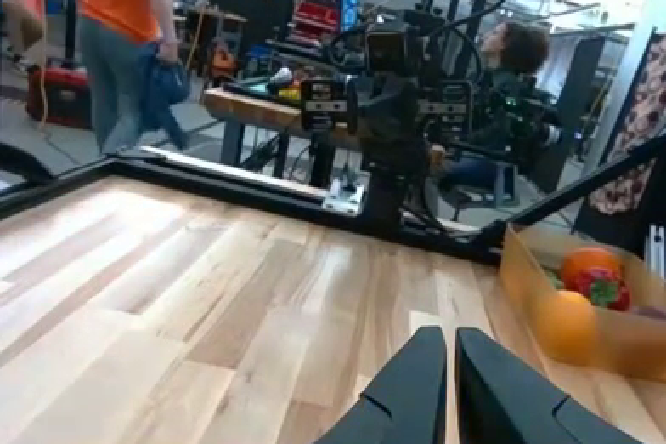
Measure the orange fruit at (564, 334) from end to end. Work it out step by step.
Physical size ≈ 6.8 cm
Edge pixels: (564, 291), (564, 359)
Size in the image = 359 − 291 = 68 px
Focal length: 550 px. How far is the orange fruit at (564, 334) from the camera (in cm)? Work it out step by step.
Distance = focal length × physical size / size in the image = 550 × 6.8 / 68 = 55.0 cm
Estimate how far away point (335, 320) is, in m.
0.515
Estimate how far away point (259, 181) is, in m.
0.816
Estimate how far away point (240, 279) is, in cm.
54.5
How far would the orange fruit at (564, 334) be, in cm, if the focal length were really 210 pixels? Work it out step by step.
Distance = focal length × physical size / size in the image = 210 × 6.8 / 68 = 21.0 cm
